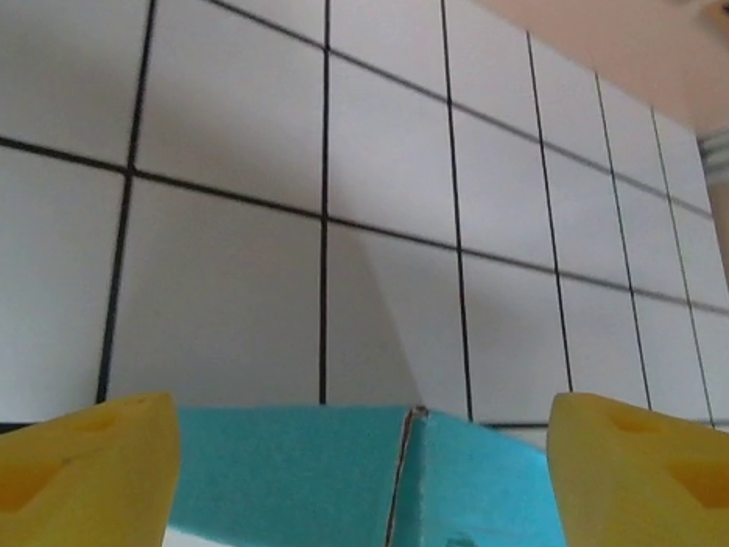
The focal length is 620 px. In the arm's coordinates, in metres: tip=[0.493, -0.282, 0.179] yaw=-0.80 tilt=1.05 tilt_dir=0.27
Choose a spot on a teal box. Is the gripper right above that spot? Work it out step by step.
Teal box: at (304, 485)
Going straight down, the gripper lands at: (47, 440)
Gap right in the image ≈ 0.022 m
Gap up in the image ≈ -0.010 m
Image right, in the arm's axes = (cos(yaw), sin(yaw)) = (cos(-0.80), sin(-0.80)) = (0.697, -0.717)
Image up, in the arm's axes = (-sin(yaw), cos(yaw)) = (0.717, 0.697)
Move = gap right × image right + gap up × image up = 0.022 × (0.697, -0.717) + (-0.010) × (0.717, 0.697) = (0.008, -0.023) m
New position = tip + move = (0.493, -0.282) + (0.008, -0.023) = (0.501, -0.305) m
Distance to move = √(0.008² + (-0.023)²) = 0.024 m
Lined up (within 0.02 m)? 0.024 ≥ 0.02, so no
